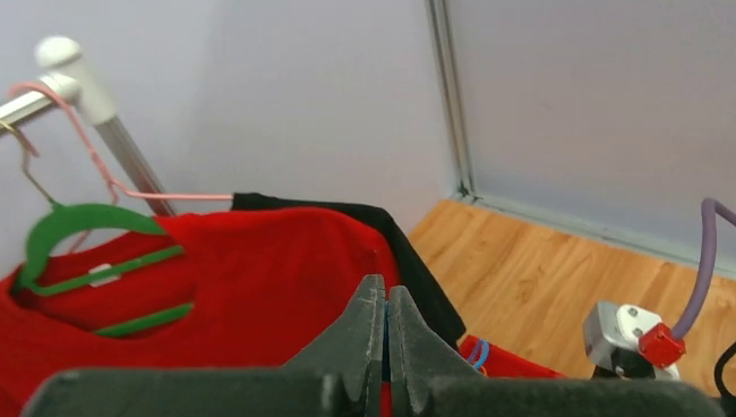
Q1. How far into the scene is point (x=54, y=155), counting from the camera?
1. 5.8 in
2. 19.2 in
3. 10.5 in
A1. 2

Q2. I'd like the distance from the camera to point (x=628, y=204).
1. 16.8 in
2. 8.4 in
3. 33.8 in
A2. 3

Q3. Could you tell me how far apart point (x=54, y=155) and point (x=573, y=292) really are?
1. 28.5 in
2. 51.3 in
A3. 1

Q4. For this photo, is point (x=573, y=292) or point (x=172, y=299) closer to the camera?
1. point (x=573, y=292)
2. point (x=172, y=299)
A4. 2

Q5. Could you estimate how far point (x=167, y=349) is from the camera?
1. 10.0 in
2. 18.5 in
A5. 2

